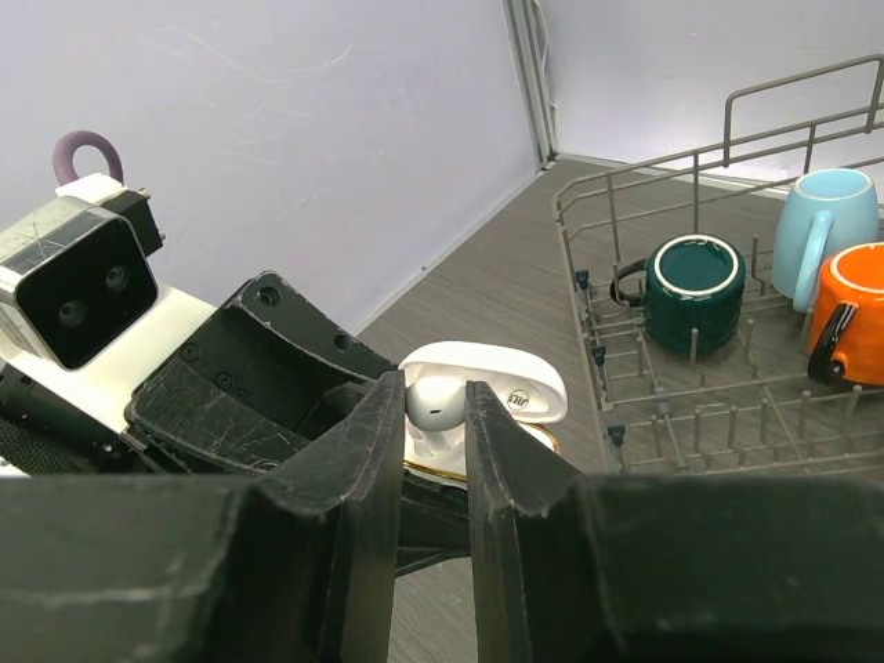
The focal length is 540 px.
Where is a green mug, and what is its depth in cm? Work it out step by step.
Location: (695, 275)
Edge pixels: (648, 331), (732, 247)
Size in pixels = √((732 − 648)² + (331 − 247)²) = 119 px
True size ≈ 10.6 cm
Distance from the camera = focal length × true size ÷ size in pixels = 540 × 10.6 ÷ 119 = 48.1 cm
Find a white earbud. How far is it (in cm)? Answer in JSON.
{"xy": [434, 399], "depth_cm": 15.1}
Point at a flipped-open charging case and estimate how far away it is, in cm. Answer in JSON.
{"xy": [526, 383], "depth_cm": 15.4}
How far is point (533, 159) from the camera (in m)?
0.959
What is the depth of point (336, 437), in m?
0.099
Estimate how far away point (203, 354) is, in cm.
18.6
